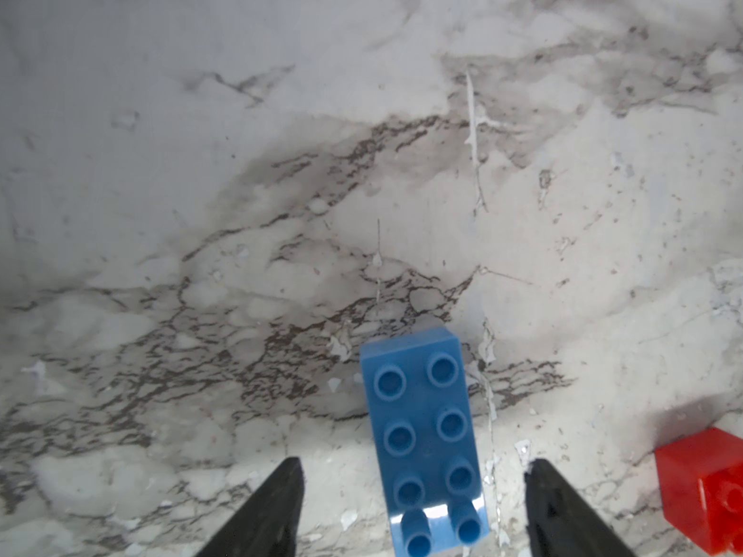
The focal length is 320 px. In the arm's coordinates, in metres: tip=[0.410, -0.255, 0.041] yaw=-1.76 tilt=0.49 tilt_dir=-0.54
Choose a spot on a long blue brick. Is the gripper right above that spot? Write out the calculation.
Long blue brick: at (422, 444)
Where the gripper would land: (411, 471)
Error right in the image ≈ 0.003 m
Error up in the image ≈ 0.008 m
Image right, in the arm's axes = (cos(yaw), sin(yaw)) = (cos(-1.76), sin(-1.76)) = (-0.188, -0.982)
Image up, in the arm's axes = (-sin(yaw), cos(yaw)) = (0.982, -0.188)
Move = error right × image right + error up × image up = 0.003 × (-0.188, -0.982) + 0.008 × (0.982, -0.188) = (0.007, -0.004) m
Goal = tip + move = (0.410, -0.255) + (0.007, -0.004) = (0.417, -0.259) m
Distance to move = √(0.007² + (-0.004)²) = 0.008 m
Lined up (within 0.02 m)? 0.008 < 0.02, so yes
